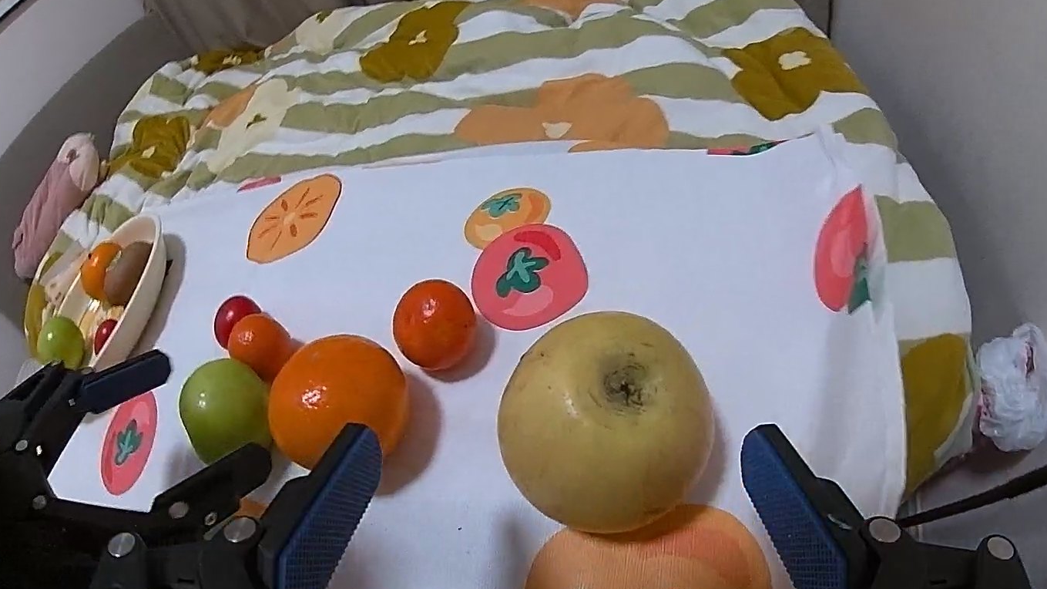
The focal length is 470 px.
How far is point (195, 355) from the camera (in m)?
0.24
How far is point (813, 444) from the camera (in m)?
0.15
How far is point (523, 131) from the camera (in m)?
0.59
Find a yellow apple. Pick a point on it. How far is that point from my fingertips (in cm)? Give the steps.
Where the fingertips would meet: pixel (559, 430), depth ≈ 12.9 cm
Yellow apple: pixel (606, 417), depth ≈ 12.4 cm
Ahead = object depth − fingertip depth = 12.4 − 12.9 = -0.5 cm
Right of the fingertips ≈ 1.3 cm
Down from the fingertips ≈ -0.5 cm
Distance = √(ahead² + right² + down²) = √((-0.5)² + 1.3² + (-0.5)²) = 1.5 cm
